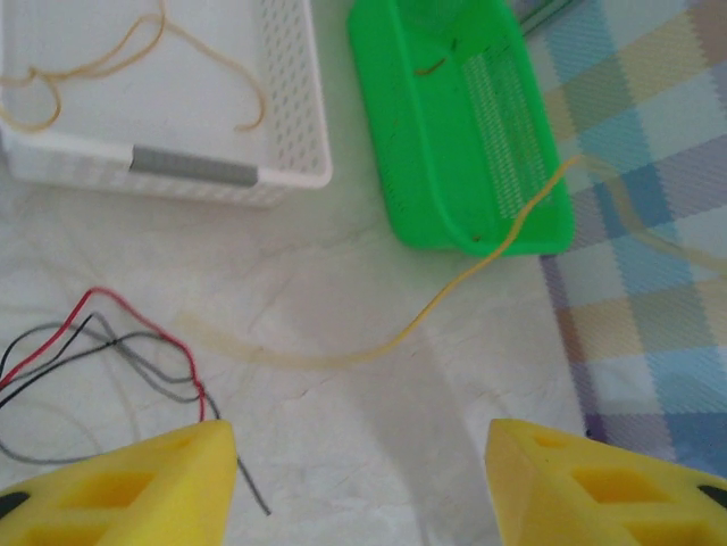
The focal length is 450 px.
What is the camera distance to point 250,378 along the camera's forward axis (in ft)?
1.157

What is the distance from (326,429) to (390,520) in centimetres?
10.6

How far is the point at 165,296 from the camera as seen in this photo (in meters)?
0.328

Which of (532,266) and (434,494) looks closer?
(434,494)

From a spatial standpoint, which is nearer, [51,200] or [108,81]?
[51,200]

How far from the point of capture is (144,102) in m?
0.351

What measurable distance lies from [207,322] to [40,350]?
0.107 meters

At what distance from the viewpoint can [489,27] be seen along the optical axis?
1.996 ft

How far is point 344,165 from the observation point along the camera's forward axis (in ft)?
1.553

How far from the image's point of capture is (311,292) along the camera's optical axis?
16.09 inches

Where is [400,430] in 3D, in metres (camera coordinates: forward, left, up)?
(0.432, -0.042, -0.151)

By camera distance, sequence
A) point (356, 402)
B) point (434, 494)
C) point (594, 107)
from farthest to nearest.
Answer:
point (594, 107) → point (434, 494) → point (356, 402)

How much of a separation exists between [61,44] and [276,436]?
33.4 centimetres

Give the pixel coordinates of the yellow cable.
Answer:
(442, 292)

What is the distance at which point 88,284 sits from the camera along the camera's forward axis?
29.8 cm

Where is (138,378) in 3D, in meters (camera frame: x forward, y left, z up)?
(0.303, 0.150, -0.071)

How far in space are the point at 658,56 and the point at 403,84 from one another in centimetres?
43.7

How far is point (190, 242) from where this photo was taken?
1.145ft
